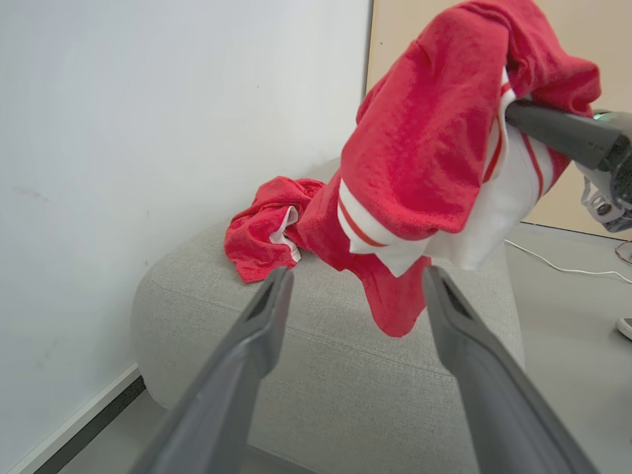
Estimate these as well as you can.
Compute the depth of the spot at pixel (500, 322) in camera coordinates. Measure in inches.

About 15.2 in

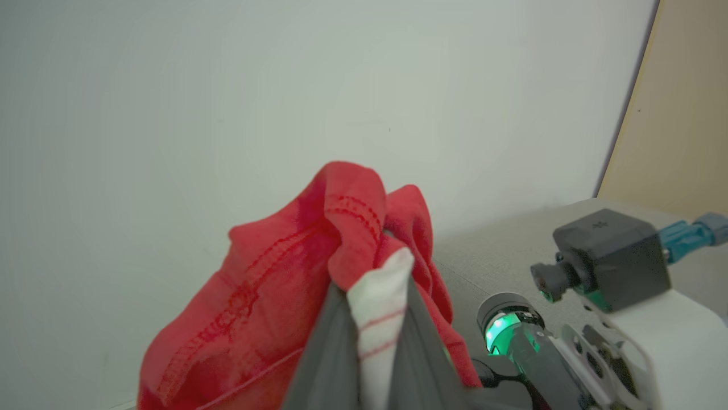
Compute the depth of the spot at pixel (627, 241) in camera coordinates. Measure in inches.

About 3.9 in

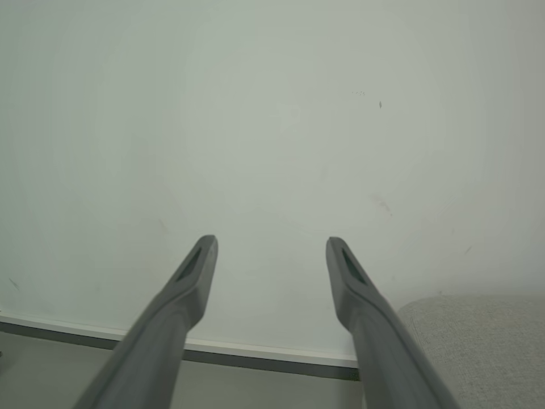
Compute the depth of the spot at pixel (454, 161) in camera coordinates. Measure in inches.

About 17.3 in

